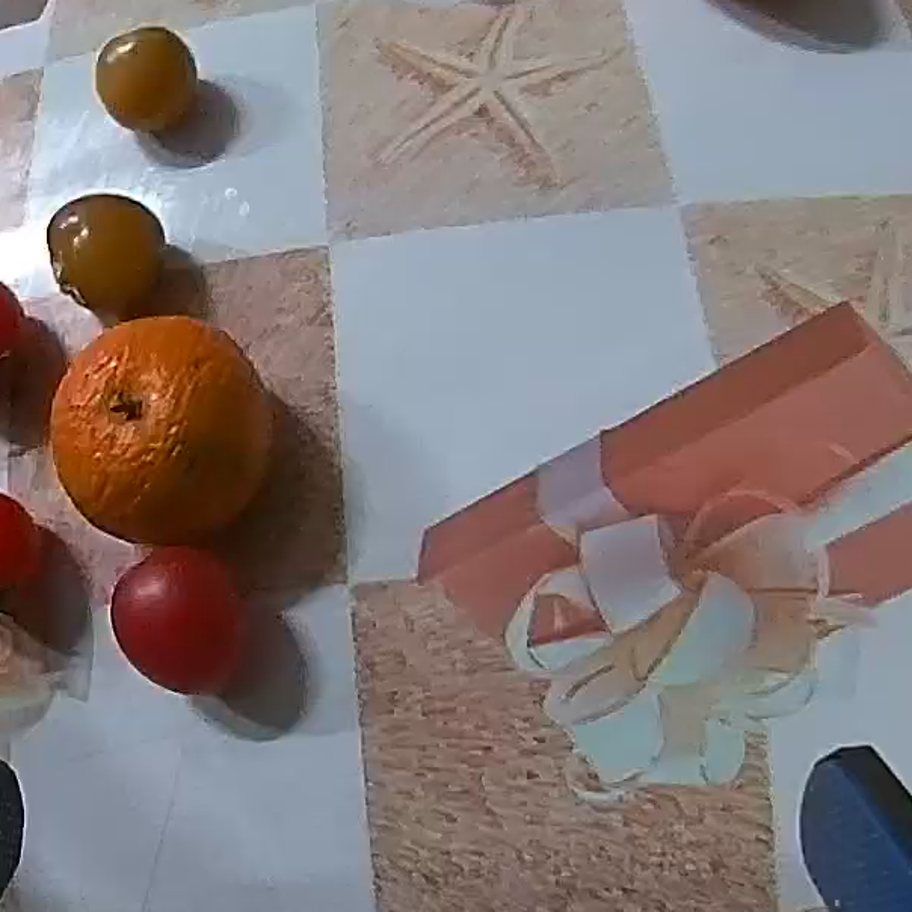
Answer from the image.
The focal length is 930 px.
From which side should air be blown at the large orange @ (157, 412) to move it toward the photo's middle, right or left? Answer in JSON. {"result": "left"}
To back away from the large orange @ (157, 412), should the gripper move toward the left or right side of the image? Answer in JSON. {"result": "right"}
